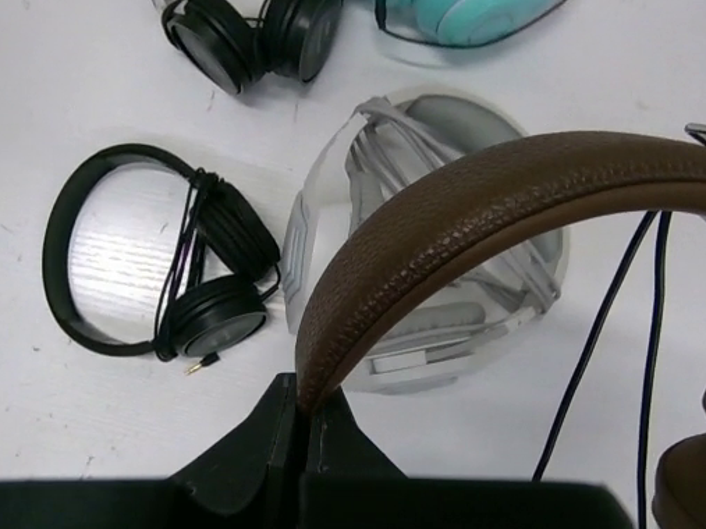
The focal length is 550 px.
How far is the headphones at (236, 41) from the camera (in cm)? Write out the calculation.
Real span ≈ 11.4 cm
Opposite edges: (170, 41), (332, 41)
Span in pixels = 332 - 170 = 162 px
Depth = focal length × real span / span in pixels = 550 × 11.4 / 162 = 38.7 cm
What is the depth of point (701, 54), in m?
0.438
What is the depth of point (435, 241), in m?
0.100
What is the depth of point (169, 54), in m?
0.410
